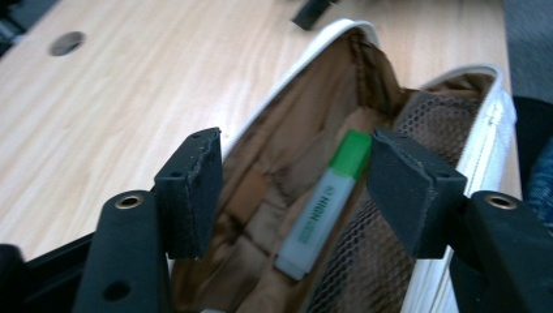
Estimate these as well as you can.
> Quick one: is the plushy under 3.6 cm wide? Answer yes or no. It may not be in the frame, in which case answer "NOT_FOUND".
NOT_FOUND
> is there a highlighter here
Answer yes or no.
Yes
